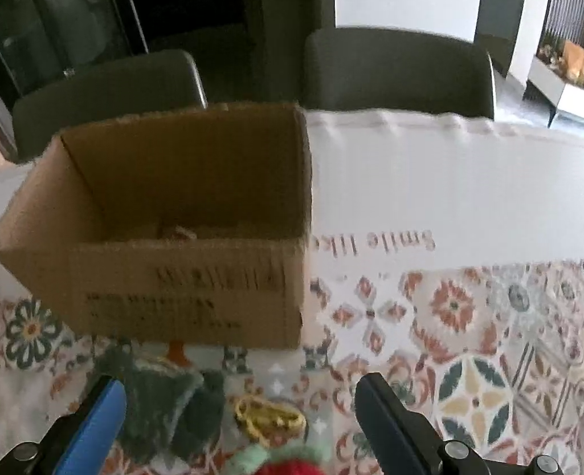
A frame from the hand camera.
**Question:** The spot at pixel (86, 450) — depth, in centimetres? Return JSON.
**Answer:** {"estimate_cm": 6.8}

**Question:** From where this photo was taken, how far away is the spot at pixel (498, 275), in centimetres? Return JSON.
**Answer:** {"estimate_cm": 35.2}

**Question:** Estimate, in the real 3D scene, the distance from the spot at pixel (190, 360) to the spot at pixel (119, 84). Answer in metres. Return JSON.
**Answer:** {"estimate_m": 0.450}

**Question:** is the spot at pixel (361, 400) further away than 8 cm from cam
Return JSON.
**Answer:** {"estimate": true}

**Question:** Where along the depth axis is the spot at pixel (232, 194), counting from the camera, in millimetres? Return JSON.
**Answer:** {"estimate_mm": 348}

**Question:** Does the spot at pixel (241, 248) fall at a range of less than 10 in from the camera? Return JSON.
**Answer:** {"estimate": true}

